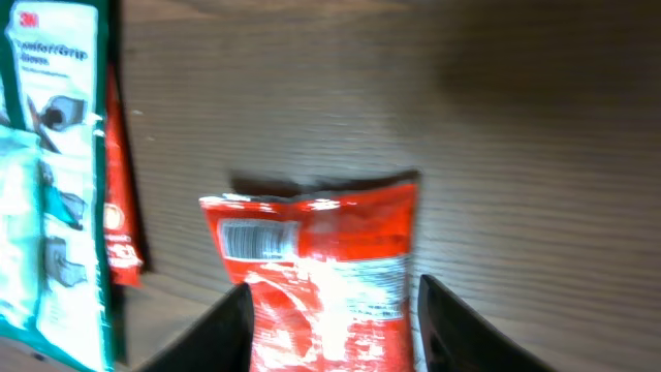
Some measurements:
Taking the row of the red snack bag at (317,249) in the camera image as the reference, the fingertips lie below it.
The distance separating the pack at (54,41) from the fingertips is 218 mm.
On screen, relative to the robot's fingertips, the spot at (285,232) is higher.
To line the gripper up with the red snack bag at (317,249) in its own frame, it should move 5 mm to the left and 21 mm down.
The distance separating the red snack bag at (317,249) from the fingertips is 61 mm.
